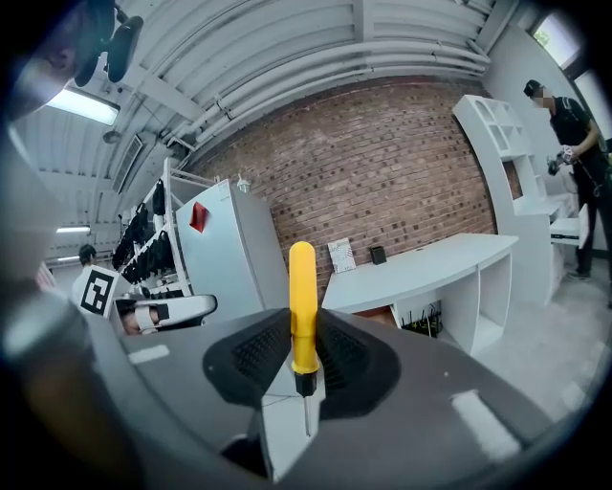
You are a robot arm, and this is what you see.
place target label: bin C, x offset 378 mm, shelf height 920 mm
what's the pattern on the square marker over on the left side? black and white blocky tag pattern
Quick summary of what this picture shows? A fisheye view of a gripper holding a yellow-handled screwdriver in a room with a brick wall, white furniture and a few people around.
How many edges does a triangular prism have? 9 edges
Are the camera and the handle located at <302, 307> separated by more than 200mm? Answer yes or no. No
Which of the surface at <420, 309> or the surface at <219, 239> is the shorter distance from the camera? The surface at <219, 239>
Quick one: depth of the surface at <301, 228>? 1301mm
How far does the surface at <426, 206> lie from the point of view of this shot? 1039mm
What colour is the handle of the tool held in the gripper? The tool's handle is yellow.
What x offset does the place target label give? 378 mm
